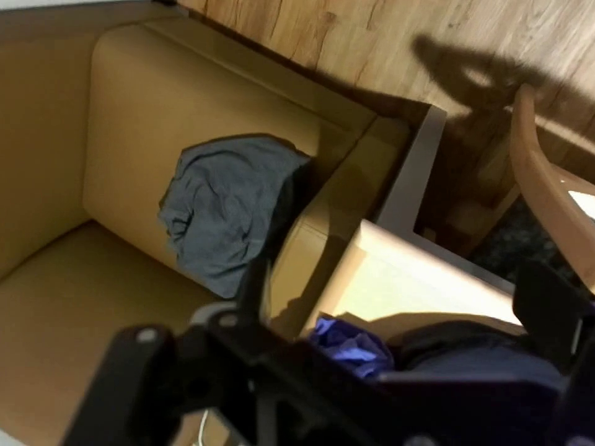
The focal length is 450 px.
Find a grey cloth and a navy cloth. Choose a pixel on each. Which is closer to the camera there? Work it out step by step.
Grey cloth: pixel (229, 203), depth ≈ 87.0 cm
Navy cloth: pixel (353, 347), depth ≈ 55.3 cm
Comparison: 55.3 < 87.0
Answer: navy cloth
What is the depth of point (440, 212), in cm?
135.2
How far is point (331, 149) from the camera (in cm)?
89.3
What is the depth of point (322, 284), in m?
0.692
